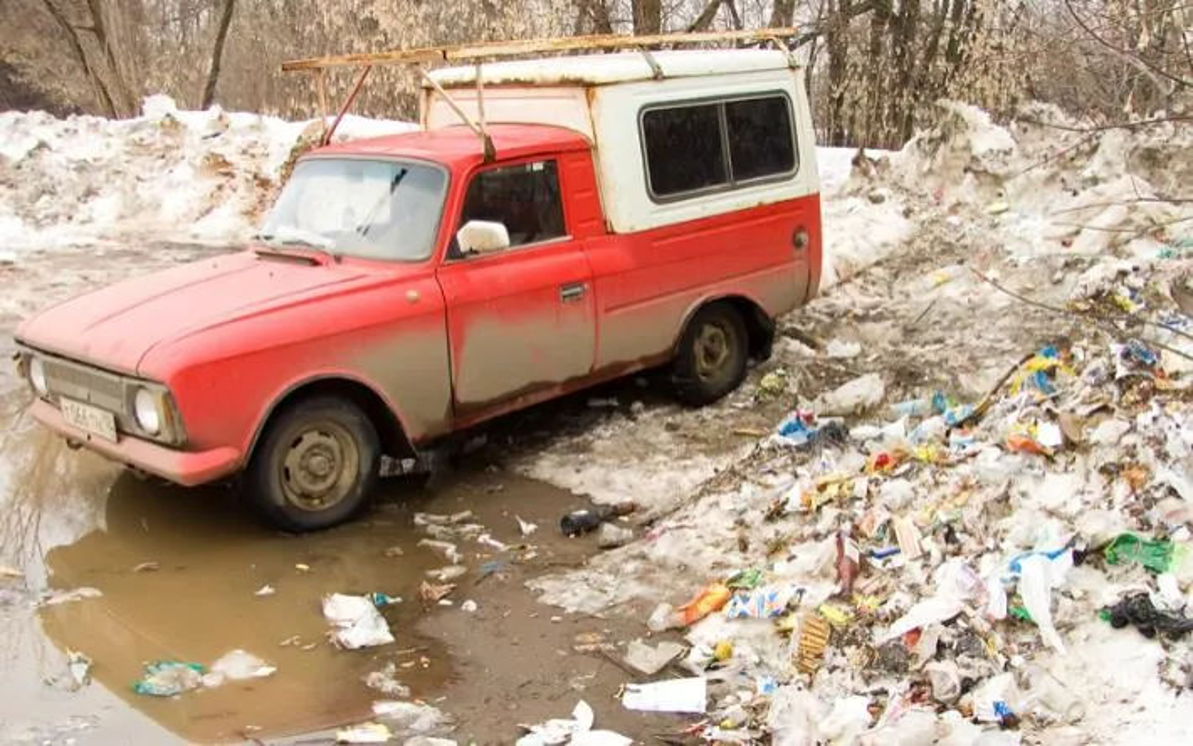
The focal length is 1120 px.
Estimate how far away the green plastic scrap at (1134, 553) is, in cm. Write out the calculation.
Edges: (1104, 545), (1172, 558)
Physical size ≈ 25.7 cm
Size in pixels = √((1172 - 1104)² + (558 - 545)²) = 69 px
Depth = focal length · physical size / size in pixels = 1120 · 25.7 / 69 = 417.2 cm
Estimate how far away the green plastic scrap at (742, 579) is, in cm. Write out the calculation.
Edges: (725, 581), (762, 575)
Physical size ≈ 16.4 cm
Size in pixels = √((762 - 725)² + (581 - 575)²) = 37 px
Depth = focal length · physical size / size in pixels = 1120 · 16.4 / 37 = 496.4 cm
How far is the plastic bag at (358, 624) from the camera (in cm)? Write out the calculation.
Edges: (323, 598), (393, 641)
Physical size ≈ 35.4 cm
Size in pixels = √((393 - 323)² + (641 - 598)²) = 82 px
Depth = focal length · physical size / size in pixels = 1120 · 35.4 / 82 = 483.5 cm
